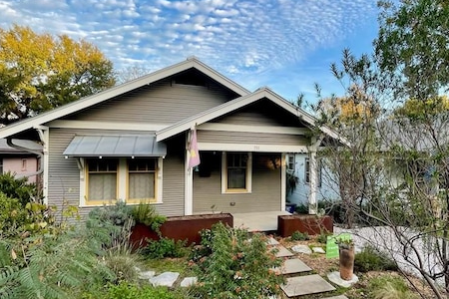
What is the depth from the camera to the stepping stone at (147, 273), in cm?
531.2
